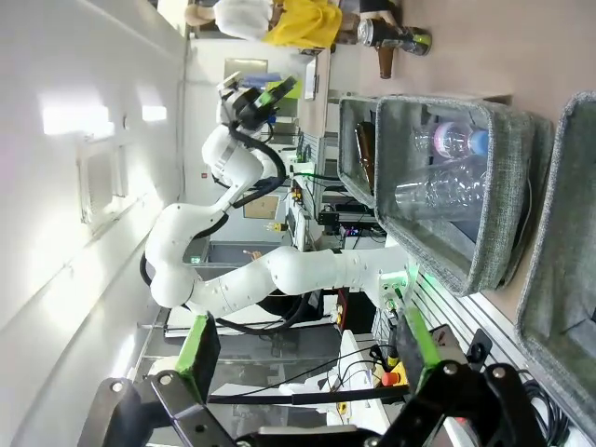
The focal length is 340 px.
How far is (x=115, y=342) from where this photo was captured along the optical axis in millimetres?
3047

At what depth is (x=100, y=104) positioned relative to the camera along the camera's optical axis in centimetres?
259.1

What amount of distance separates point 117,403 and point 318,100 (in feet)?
7.717

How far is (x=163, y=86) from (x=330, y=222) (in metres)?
3.516

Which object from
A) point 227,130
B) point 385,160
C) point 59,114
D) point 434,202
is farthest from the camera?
point 59,114

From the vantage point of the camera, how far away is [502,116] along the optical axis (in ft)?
0.894

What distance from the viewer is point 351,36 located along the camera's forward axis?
83.37 inches

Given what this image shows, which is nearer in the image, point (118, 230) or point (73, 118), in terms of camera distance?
point (73, 118)

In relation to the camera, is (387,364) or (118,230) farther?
(118,230)

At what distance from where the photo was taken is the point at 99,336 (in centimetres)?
270.4

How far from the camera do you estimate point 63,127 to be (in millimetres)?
2057

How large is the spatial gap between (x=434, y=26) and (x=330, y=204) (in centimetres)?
195.4

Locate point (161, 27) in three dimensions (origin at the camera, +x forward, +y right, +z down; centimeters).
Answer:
(387.9, -192.7, -286.1)

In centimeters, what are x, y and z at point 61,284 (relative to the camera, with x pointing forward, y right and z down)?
(213.2, -182.8, 42.5)

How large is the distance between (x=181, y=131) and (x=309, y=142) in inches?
147.17

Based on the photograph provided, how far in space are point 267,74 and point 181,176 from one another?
89.06 inches

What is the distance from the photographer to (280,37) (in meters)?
2.061

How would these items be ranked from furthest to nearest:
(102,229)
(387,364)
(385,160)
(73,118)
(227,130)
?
(102,229)
(73,118)
(387,364)
(227,130)
(385,160)

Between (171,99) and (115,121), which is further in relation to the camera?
(171,99)

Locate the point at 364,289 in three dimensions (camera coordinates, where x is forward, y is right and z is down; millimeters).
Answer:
(945, 192, 171)

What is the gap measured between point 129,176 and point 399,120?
3621 millimetres

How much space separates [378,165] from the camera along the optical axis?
56.0 cm

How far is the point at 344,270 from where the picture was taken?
0.907 metres
